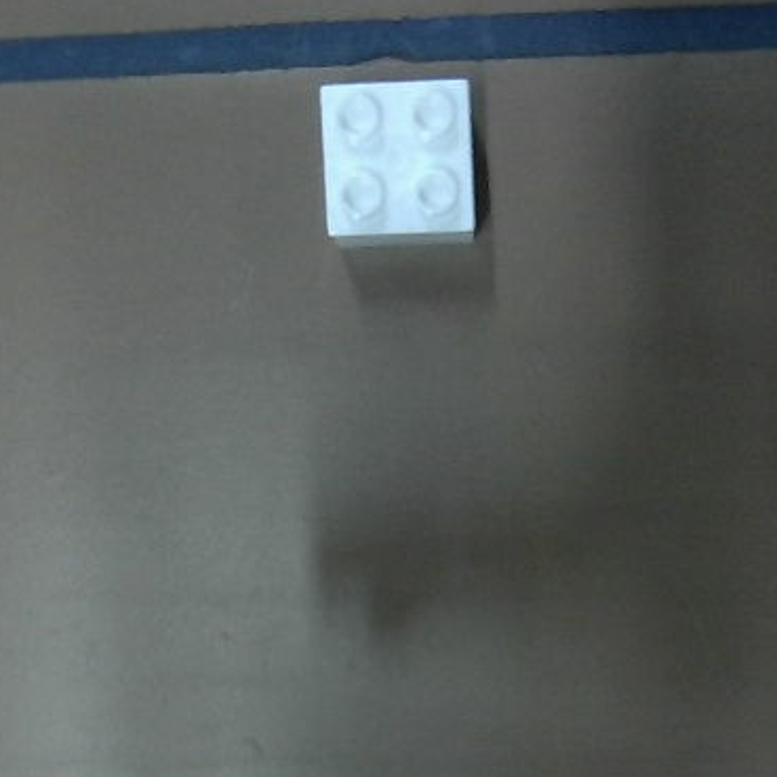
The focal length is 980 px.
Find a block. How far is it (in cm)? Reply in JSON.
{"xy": [396, 148], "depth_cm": 20.9}
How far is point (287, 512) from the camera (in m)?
0.235
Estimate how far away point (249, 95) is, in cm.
22.6
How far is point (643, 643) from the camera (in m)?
0.233
